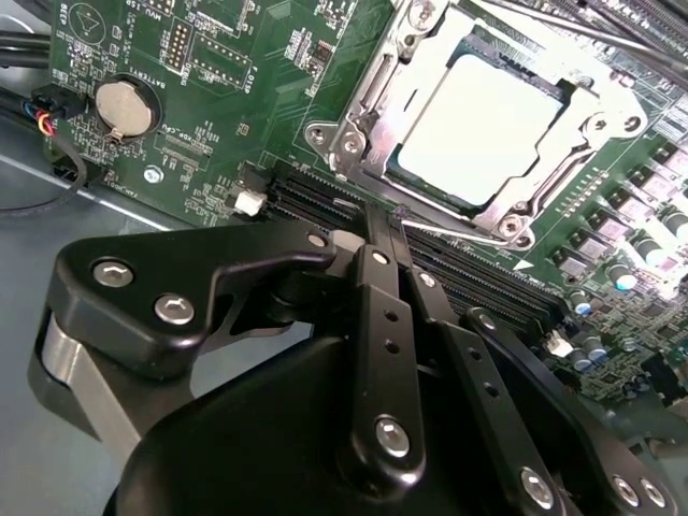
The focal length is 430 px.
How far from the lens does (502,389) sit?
0.085 metres

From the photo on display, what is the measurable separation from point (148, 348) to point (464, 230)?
0.136 m

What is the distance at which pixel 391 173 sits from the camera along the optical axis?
6.33 inches

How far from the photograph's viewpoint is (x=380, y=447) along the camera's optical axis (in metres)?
0.060

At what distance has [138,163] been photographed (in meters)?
0.170

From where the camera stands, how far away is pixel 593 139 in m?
0.144

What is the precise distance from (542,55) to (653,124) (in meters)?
0.049

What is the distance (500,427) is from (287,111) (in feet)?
0.404

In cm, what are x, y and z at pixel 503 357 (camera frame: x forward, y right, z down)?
(10.6, 4.0, 2.6)

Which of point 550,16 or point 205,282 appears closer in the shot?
point 205,282

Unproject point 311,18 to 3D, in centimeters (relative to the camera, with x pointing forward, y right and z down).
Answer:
(13.5, -1.0, -7.6)

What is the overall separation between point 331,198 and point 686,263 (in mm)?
150

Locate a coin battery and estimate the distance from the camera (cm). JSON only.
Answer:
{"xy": [126, 105], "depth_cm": 15.0}

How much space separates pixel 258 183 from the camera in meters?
0.151

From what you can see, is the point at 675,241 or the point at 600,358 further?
the point at 600,358

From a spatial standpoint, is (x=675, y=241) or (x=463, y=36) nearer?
(x=463, y=36)

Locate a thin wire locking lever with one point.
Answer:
[466,232]

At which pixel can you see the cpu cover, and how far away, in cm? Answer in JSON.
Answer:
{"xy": [371, 102], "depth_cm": 14.3}

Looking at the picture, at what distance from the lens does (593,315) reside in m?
0.195

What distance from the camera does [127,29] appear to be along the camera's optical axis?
0.141 metres
